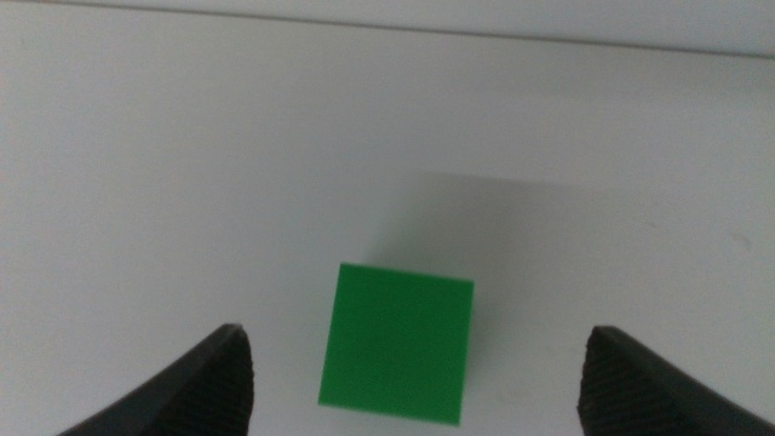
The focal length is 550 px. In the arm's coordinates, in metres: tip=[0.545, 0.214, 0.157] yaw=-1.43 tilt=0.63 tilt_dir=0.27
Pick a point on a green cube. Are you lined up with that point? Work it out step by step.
Green cube: at (395, 343)
Going straight down, the gripper lands at: (427, 365)
Error right in the picture ≈ -0.012 m
Error up in the picture ≈ 0.007 m
Picture right, in the arm's axes = (cos(yaw), sin(yaw)) = (cos(-1.43), sin(-1.43)) = (0.140, -0.990)
Picture up, in the arm's axes = (-sin(yaw), cos(yaw)) = (0.990, 0.140)
Move = error right * picture right + error up * picture up = -0.012 * (0.140, -0.990) + 0.007 * (0.990, 0.140) = (0.005, 0.013) m
Target = tip + move = (0.545, 0.214) + (0.005, 0.013) = (0.550, 0.227) m
Length of the move = sqrt(0.005^2 + 0.013^2) = 0.014 m
Lined up (within 0.02 m)? 0.014 < 0.02, so yes
